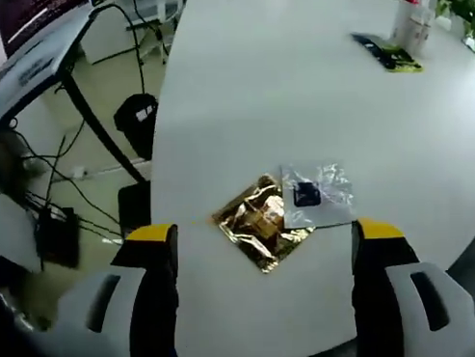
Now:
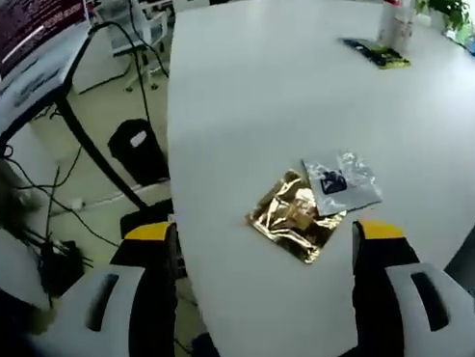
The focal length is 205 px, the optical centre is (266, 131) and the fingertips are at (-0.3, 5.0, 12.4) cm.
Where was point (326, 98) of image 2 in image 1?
[321, 99]
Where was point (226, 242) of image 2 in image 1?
[192, 237]
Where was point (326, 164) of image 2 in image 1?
[304, 174]
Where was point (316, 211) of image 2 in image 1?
[282, 222]
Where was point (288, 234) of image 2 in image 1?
[251, 241]
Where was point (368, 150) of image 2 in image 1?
[356, 163]
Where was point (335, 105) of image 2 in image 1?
[330, 108]
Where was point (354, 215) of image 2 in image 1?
[323, 232]
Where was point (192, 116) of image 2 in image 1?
[184, 103]
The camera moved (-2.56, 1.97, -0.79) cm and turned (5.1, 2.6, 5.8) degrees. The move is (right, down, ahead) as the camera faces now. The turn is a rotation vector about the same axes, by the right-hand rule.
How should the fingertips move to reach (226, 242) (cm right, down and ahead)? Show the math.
Match in image 1: (192, 237)
Lens distortion: too large to triangulate
Depth: about 13.7 cm
Right of the camera: about -3.0 cm
Down from the camera: about 8.5 cm
From the fingertips = (right, down, depth) - fingertips = (-3.0, 8.5, 13.7) - (-0.3, 5.0, 12.4) = (-2.7, 3.5, 1.3) cm
Between the fingers? no
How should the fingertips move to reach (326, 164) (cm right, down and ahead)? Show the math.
Match in image 1: (304, 174)
Lens distortion: small
Without the rotation = (304, 174) rotated by (-5.1, -2.6, -5.8) degrees = (300, 189)
Parallax in x = 300 - 326 = -26 px
Pixels from centre = 300 - 266 = 34 px
Depth = (focal length * move right - pixels from centre * move ahead) / parallax = (205 * (-2.56) - 34 * (-0.79)) / (-26) = (-524.8 - (-26.86)) / (-26) = -497.94 / (-26) = 19.2 cm
Right of the camera: about 5.8 cm
Down from the camera: about 3.2 cm
From the fingertips = (right, down, depth) - fingertips = (5.8, 3.2, 19.2) - (-0.3, 5.0, 12.4) = (6.1, -1.8, 6.8) cm
Between the fingers? no
